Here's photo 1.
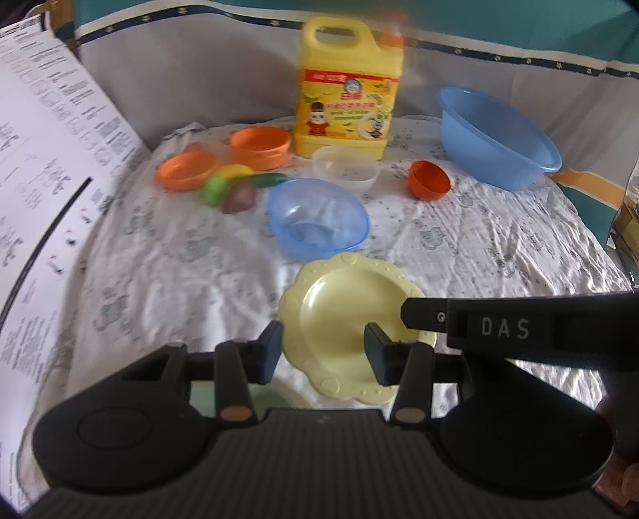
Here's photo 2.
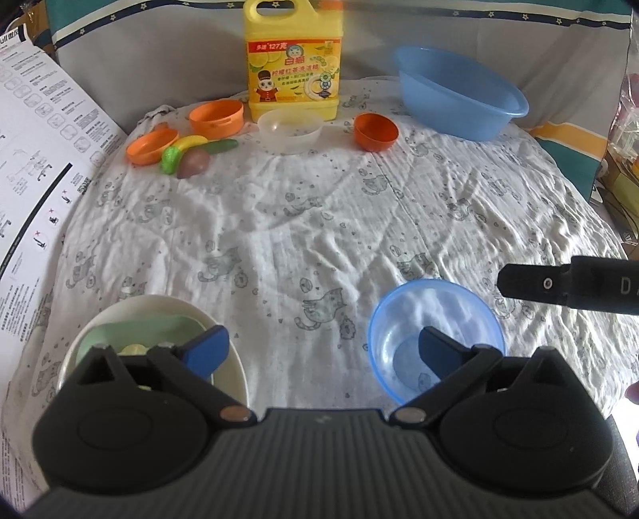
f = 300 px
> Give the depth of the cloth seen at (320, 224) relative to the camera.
304 mm
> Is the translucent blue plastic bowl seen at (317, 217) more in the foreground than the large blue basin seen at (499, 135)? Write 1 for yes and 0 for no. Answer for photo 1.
1
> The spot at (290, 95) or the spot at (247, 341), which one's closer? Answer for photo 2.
the spot at (247, 341)
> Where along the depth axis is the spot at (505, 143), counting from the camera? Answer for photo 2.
449 mm
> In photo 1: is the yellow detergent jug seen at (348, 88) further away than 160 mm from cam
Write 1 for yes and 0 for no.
1
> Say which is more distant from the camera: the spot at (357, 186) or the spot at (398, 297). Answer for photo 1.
the spot at (357, 186)
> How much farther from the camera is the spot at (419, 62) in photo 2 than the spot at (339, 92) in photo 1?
120 mm
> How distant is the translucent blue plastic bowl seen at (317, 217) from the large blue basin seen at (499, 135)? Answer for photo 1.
487 mm
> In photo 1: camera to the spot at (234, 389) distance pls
71 mm
